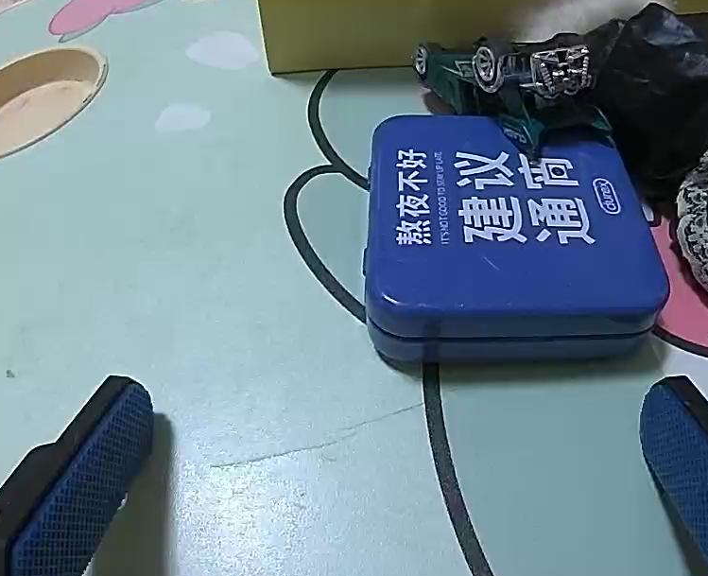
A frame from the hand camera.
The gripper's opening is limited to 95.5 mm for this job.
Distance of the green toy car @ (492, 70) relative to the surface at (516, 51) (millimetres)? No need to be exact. 9 millimeters.
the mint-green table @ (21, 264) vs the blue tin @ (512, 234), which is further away The mint-green table.
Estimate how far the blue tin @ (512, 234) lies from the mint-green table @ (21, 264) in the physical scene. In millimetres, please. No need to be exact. 138 millimeters.
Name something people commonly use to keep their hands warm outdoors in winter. A pair of gloves
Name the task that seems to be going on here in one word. Grasping
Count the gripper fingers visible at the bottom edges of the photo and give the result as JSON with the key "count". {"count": 2}
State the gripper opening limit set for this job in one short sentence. The gripper opening is limited to 95.5 mm.
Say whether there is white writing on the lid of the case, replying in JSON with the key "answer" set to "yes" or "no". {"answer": "yes"}
